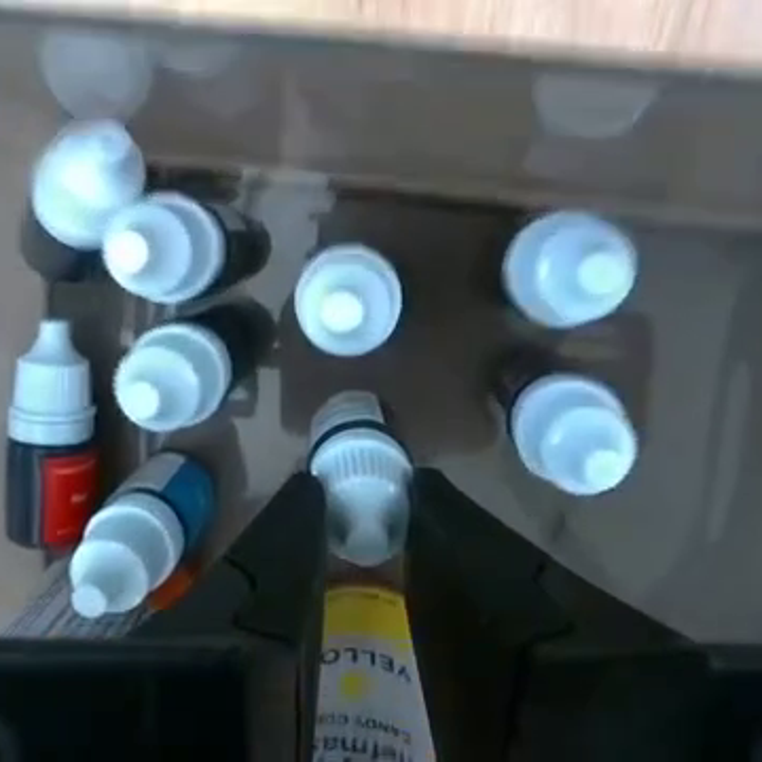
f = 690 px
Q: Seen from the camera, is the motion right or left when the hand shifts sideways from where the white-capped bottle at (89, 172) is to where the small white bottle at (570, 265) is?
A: right
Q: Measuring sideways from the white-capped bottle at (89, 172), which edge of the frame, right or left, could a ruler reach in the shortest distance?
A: left
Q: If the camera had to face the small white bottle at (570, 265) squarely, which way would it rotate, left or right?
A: right
